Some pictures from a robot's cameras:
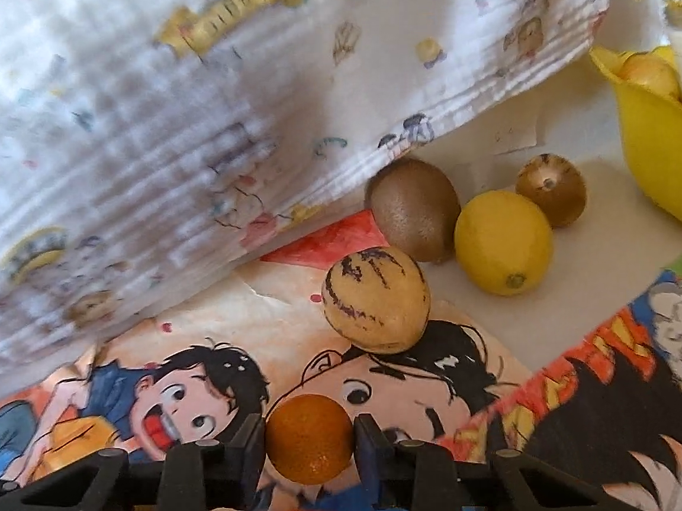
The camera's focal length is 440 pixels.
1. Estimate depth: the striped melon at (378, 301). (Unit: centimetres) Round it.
19 cm.
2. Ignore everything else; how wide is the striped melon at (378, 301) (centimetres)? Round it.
5 cm.
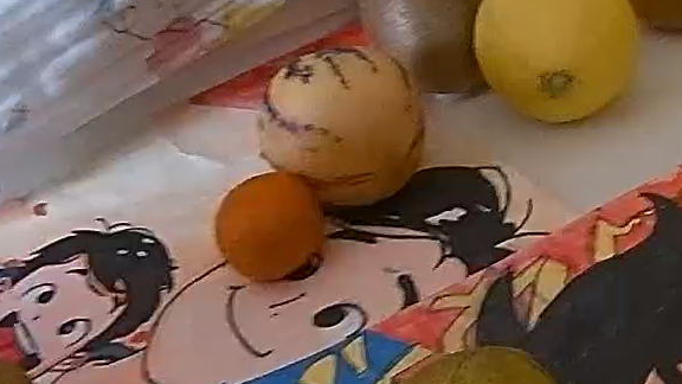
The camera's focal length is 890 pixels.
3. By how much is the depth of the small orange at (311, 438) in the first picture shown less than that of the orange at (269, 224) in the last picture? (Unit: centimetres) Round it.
13 cm.
